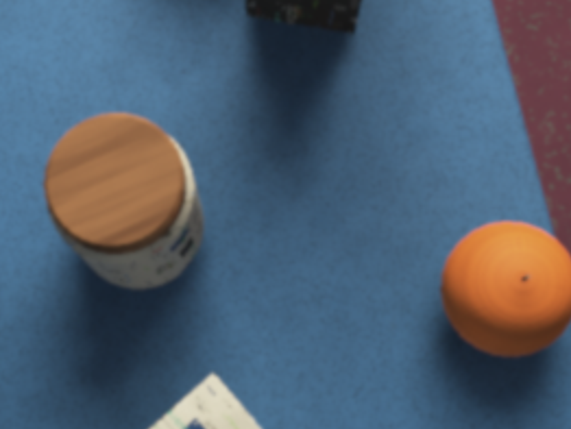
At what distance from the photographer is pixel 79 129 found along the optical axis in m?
0.479

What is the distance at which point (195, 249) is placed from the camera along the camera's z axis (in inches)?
22.00

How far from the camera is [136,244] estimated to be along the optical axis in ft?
1.541

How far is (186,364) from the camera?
565mm
